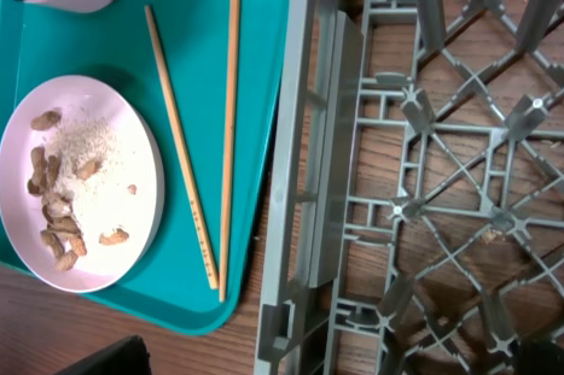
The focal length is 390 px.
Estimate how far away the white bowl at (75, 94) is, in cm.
33.8
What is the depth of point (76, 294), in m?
0.371
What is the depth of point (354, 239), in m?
0.258
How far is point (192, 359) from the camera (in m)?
0.332
